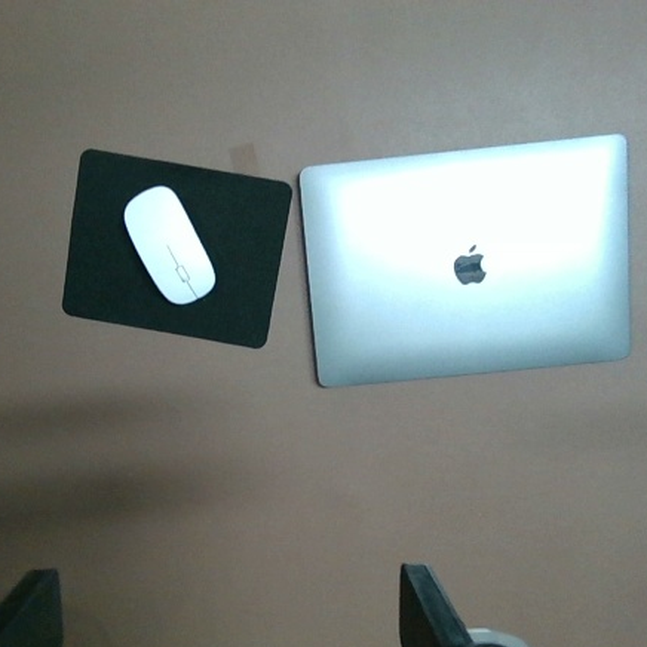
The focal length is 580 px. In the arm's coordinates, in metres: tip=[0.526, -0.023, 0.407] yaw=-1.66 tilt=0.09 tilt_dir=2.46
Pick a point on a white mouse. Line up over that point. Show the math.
White mouse: at (171, 247)
Going straight down, the gripper lands at: (280, 359)
Error right in the picture ≈ -0.098 m
Error up in the picture ≈ 0.110 m
Picture right, in the arm's axes = (cos(yaw), sin(yaw)) = (cos(-1.66), sin(-1.66)) = (-0.089, -0.996)
Picture up, in the arm's axes = (-sin(yaw), cos(yaw)) = (0.996, -0.089)
Move = error right × picture right + error up × picture up = -0.098 × (-0.089, -0.996) + 0.110 × (0.996, -0.089) = (0.118, 0.088) m
New position = tip + move = (0.526, -0.023) + (0.118, 0.088) = (0.644, 0.065) m
Distance to move = √(0.118² + 0.088²) = 0.147 m
Lined up before the move (within 0.02 m)? 0.147 ≥ 0.02, so no
